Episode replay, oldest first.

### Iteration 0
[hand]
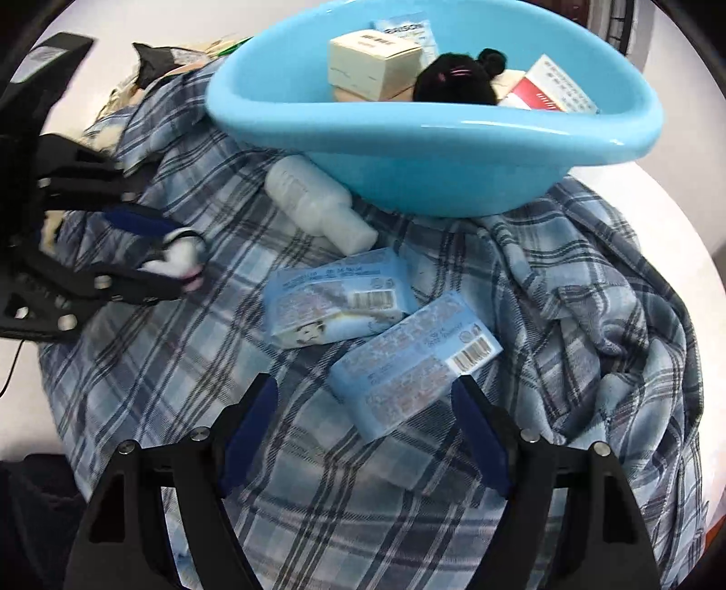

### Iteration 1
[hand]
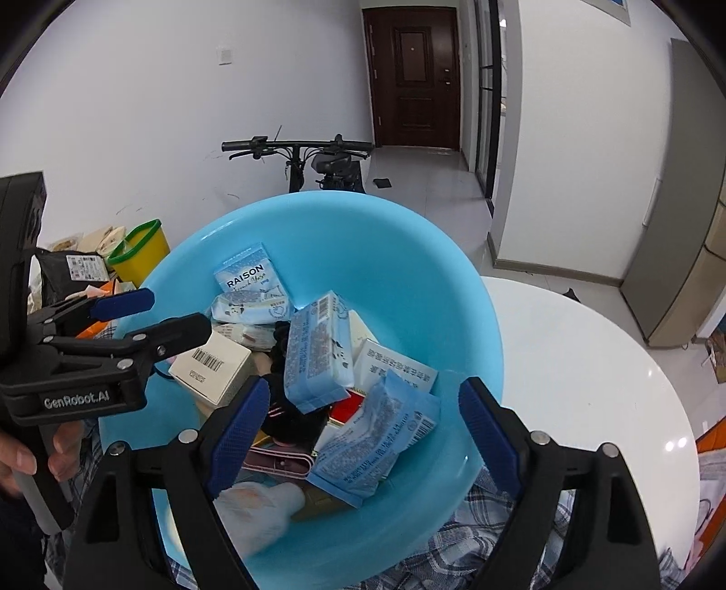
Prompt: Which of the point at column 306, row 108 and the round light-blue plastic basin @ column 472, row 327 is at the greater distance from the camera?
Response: the point at column 306, row 108

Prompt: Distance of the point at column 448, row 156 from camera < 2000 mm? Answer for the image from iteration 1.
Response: nope

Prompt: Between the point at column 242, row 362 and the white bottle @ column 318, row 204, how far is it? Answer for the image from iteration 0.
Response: 102 mm

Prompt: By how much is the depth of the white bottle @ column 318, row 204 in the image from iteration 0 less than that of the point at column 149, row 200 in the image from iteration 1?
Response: 512 mm

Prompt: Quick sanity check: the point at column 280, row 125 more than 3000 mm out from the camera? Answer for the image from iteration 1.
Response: nope

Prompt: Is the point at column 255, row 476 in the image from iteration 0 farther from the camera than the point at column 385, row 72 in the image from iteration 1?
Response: nope

